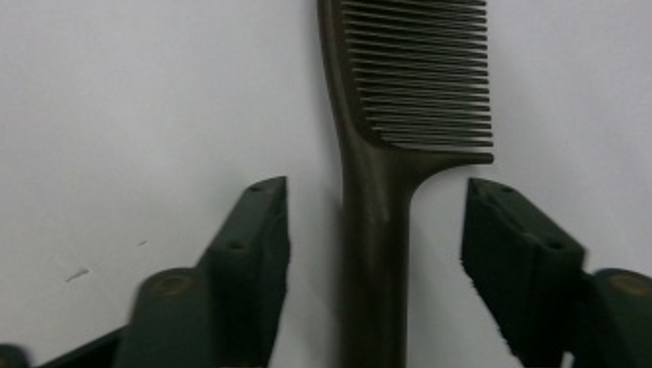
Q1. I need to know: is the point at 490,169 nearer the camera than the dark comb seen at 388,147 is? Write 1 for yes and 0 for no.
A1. 0

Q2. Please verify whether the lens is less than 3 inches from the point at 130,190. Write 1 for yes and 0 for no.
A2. 0

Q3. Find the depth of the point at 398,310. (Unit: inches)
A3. 4 inches

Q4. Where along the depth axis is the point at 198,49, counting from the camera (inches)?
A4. 5 inches

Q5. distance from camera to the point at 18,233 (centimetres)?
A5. 12 centimetres

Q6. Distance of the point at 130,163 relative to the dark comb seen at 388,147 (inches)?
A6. 3 inches

